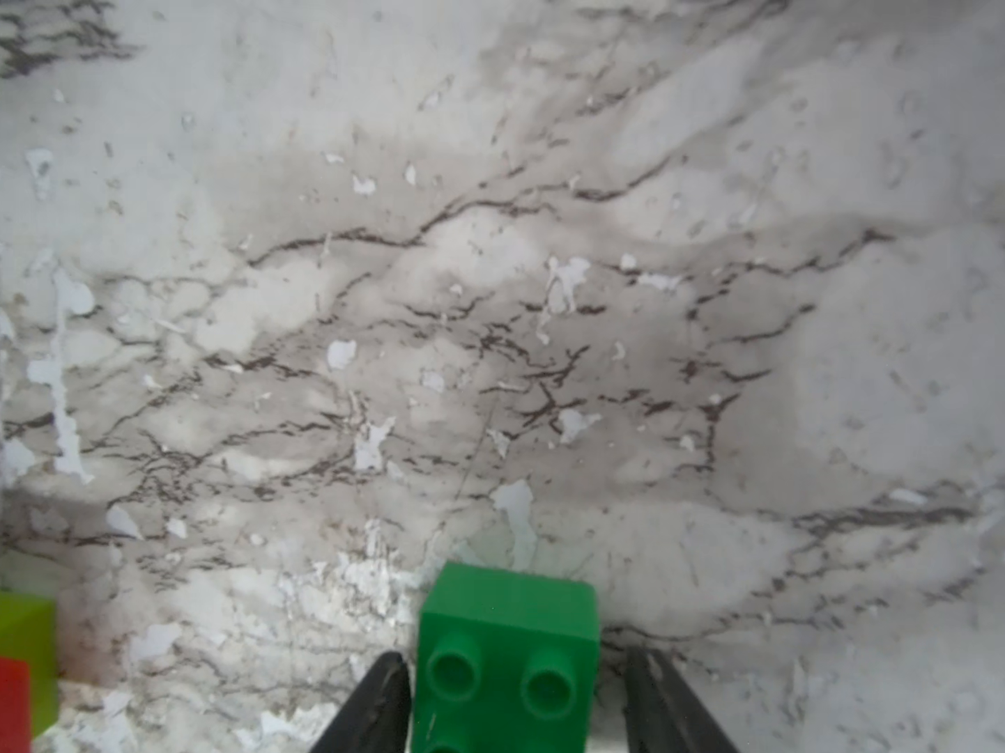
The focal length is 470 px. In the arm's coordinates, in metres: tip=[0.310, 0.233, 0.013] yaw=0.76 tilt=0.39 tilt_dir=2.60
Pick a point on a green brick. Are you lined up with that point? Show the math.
Green brick: at (508, 683)
Where the gripper would land: (510, 682)
Offset right in the image ≈ 0.001 m
Offset up in the image ≈ 0.009 m
Image right, in the arm's axes = (cos(yaw), sin(yaw)) = (cos(0.76), sin(0.76)) = (0.725, 0.689)
Image up, in the arm's axes = (-sin(yaw), cos(yaw)) = (-0.689, 0.725)
Move = offset right · image right + offset up · image up = 0.001 · (0.725, 0.689) + 0.009 · (-0.689, 0.725) = (-0.005, 0.007) m
Target = tip + move = (0.310, 0.233) + (-0.005, 0.007) = (0.305, 0.240) m
Distance to move = √((-0.005)² + 0.007²) = 0.009 m
Lined up (within 0.02 m)? 0.009 < 0.02, so yes
